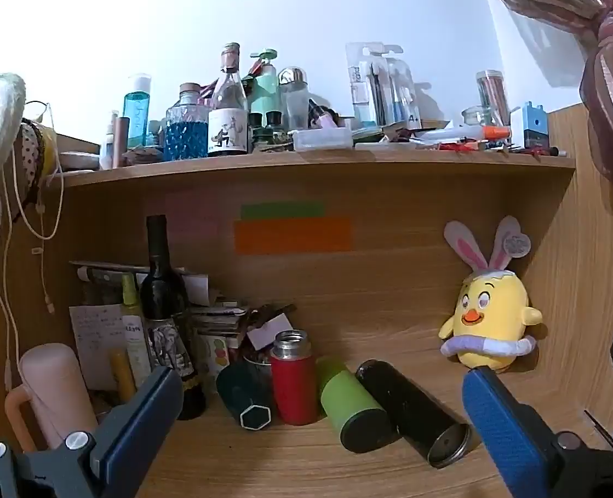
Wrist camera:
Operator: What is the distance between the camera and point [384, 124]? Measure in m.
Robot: around 0.54 m
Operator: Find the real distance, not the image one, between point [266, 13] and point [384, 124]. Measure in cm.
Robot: around 34 cm
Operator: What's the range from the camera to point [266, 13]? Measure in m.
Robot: around 0.56 m
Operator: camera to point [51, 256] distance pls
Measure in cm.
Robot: around 39 cm
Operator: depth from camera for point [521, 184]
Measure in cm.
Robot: around 53 cm
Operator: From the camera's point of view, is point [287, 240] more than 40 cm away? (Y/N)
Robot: Y
